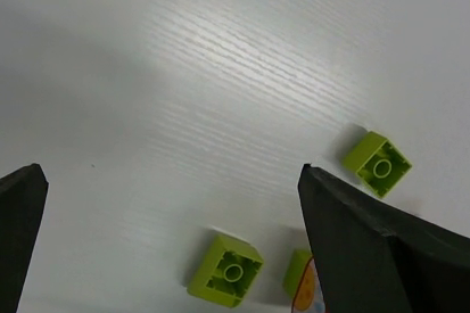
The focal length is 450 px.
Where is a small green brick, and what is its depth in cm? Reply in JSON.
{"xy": [230, 265], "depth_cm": 29.0}
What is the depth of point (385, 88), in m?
0.30
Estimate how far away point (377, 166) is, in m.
0.30
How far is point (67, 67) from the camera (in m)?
0.26
